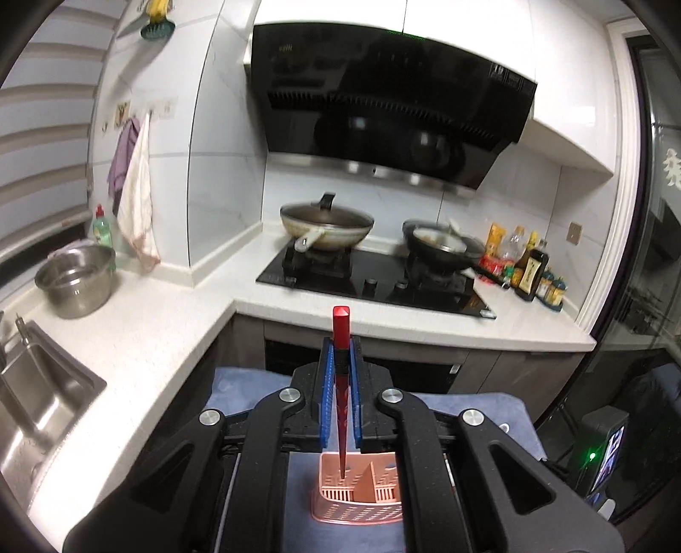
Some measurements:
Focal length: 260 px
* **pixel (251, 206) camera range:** 1.014 m
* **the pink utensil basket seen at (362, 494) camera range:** 0.248 m
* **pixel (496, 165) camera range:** 0.979 m
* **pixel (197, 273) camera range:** 0.650 m
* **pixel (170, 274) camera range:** 0.625 m
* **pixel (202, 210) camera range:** 0.639 m
